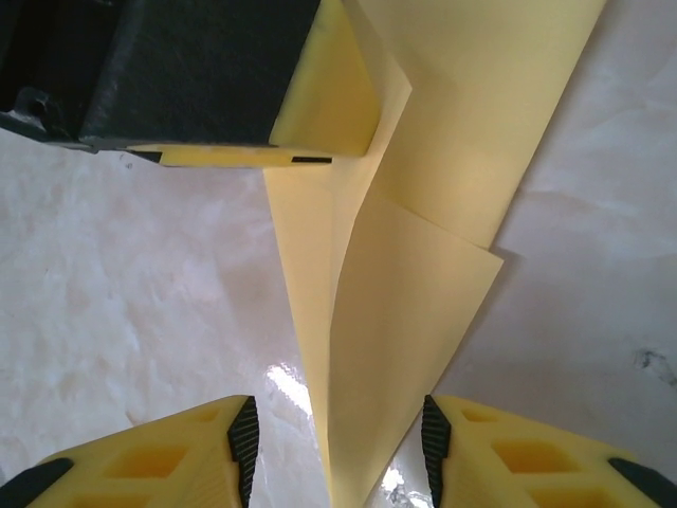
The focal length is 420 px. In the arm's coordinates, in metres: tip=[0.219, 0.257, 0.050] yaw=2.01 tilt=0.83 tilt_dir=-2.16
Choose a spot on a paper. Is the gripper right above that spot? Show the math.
Paper: at (391, 272)
Where the gripper would land: (403, 399)
Error right in the image ≈ -0.001 m
Error up in the image ≈ 0.039 m
Image right, in the arm's axes = (cos(yaw), sin(yaw)) = (cos(2.01), sin(2.01)) = (-0.425, 0.905)
Image up, in the arm's axes = (-sin(yaw), cos(yaw)) = (-0.905, -0.425)
Move = error right × image right + error up × image up = -0.001 × (-0.425, 0.905) + 0.039 × (-0.905, -0.425) = (-0.035, -0.017) m
Goal = tip + move = (0.219, 0.257) + (-0.035, -0.017) = (0.184, 0.240) m
Length of the move = √((-0.035)² + (-0.017)²) = 0.039 m
Lined up (within 0.02 m)? 0.039 ≥ 0.02, so no
